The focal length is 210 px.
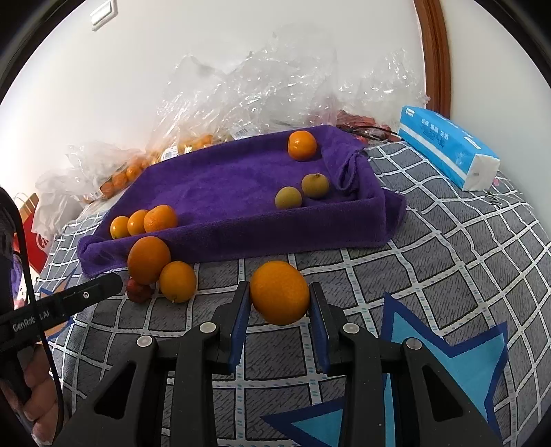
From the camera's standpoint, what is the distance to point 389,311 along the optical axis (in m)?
0.119

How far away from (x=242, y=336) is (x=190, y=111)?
42.2 centimetres

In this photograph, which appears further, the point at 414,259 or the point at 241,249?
the point at 241,249

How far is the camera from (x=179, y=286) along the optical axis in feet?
0.472

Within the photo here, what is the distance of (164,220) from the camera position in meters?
0.197

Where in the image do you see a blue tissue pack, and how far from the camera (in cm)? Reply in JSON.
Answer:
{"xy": [448, 151], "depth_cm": 18.5}

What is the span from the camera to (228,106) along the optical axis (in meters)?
0.337

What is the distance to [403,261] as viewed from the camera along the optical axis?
0.141 meters

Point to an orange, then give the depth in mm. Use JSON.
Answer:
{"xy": [279, 292], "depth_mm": 101}

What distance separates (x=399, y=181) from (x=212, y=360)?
252mm

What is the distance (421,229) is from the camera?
15.3cm

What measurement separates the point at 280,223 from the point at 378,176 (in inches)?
6.07

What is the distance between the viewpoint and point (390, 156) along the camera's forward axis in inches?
9.99

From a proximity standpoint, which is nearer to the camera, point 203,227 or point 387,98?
point 203,227

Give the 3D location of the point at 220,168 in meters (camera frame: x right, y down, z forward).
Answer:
(-0.090, -0.101, 0.309)

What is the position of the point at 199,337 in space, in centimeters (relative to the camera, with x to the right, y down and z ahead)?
(-3.0, 3.9, 6.9)

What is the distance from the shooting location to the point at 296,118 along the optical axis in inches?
12.24

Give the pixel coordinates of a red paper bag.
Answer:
(34,237)

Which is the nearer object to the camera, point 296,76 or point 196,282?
point 196,282

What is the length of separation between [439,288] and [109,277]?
254 millimetres
